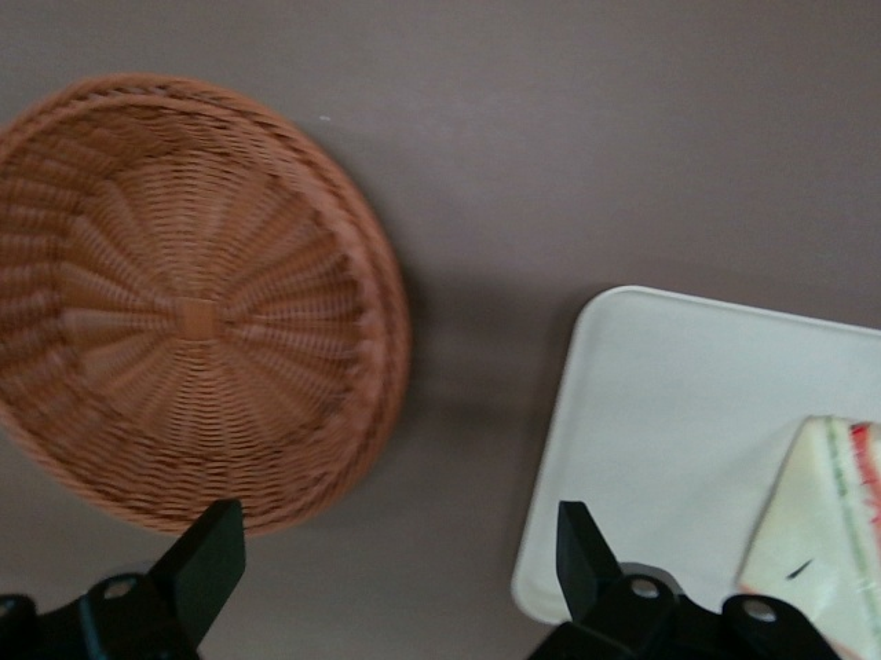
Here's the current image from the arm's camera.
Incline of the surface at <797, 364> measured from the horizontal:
0°
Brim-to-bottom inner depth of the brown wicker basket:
0.047m
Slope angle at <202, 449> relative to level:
1°
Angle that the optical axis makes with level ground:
76°
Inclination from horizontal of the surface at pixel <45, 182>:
58°
